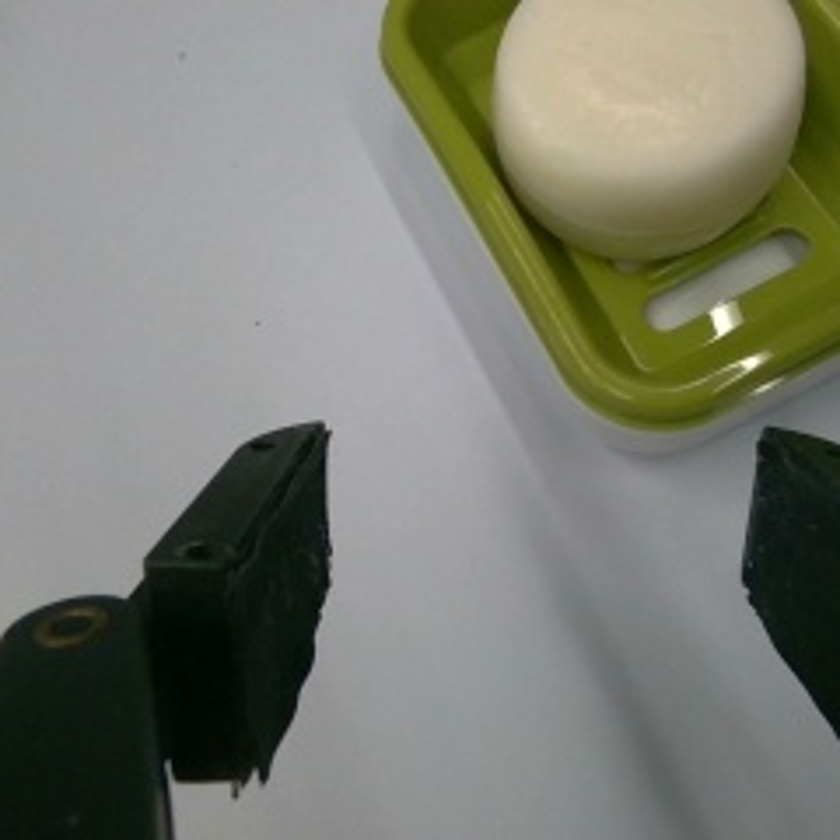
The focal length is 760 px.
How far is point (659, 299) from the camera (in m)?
0.180
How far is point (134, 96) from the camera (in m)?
0.231
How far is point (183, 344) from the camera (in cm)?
20.3
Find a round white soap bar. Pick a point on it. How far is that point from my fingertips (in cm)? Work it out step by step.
Where the fingertips would meet: at (524, 463), depth: about 11.2 cm
Round white soap bar: at (649, 96), depth: about 14.8 cm
Forward = object depth - fingertip depth = 14.8 - 11.2 = 3.6 cm
Right of the fingertips: about 2.7 cm
Down from the fingertips: about -7.0 cm
Total distance = sqrt(forward^2 + right^2 + down^2) = sqrt(3.6^2 + 2.7^2 + (-7.0)^2) = 8.3 cm
